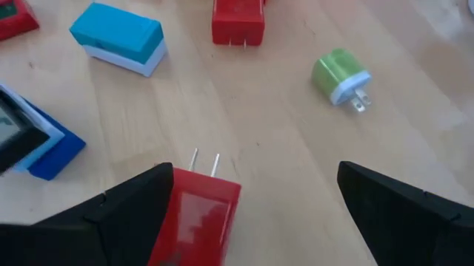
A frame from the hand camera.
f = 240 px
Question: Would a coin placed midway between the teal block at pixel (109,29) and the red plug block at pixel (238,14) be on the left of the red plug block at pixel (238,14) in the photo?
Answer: Yes.

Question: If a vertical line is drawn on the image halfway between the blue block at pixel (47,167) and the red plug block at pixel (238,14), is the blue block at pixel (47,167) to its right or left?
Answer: Left.

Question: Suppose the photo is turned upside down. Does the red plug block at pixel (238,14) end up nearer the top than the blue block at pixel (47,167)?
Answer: No.

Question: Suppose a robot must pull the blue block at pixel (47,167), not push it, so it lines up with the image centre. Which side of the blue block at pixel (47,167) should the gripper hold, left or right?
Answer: Right.

